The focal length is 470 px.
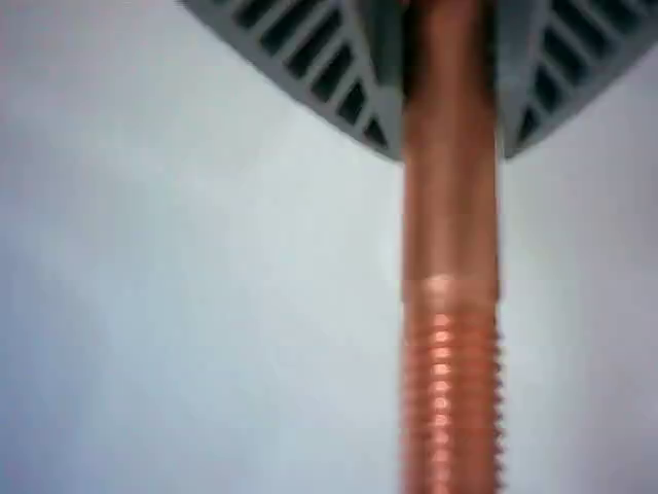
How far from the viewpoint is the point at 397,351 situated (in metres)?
0.16

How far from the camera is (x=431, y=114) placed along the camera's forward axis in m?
0.08

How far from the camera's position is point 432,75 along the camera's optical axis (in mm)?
79

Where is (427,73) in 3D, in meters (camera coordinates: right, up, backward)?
(0.018, 0.028, -0.079)

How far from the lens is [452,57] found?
0.257ft

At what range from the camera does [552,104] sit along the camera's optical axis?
76 mm

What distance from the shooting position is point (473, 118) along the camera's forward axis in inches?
3.03

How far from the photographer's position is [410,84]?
0.08 meters

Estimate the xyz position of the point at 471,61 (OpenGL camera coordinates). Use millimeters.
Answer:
(26, 30, -78)

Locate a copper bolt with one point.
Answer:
(450, 310)

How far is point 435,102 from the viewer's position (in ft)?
0.26
